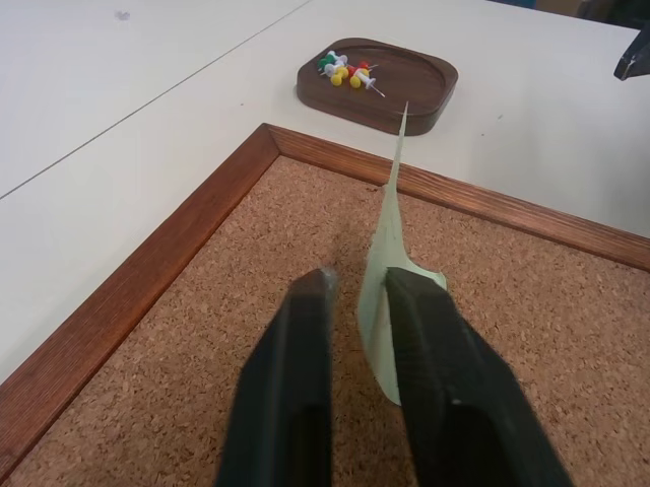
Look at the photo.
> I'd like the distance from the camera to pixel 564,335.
13.1 cm
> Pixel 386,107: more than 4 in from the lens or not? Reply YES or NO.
YES
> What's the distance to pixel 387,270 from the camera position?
10.3 cm
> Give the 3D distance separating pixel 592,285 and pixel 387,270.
9.3 cm
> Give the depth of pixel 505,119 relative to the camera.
26.7 cm
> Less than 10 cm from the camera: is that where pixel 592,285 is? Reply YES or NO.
NO
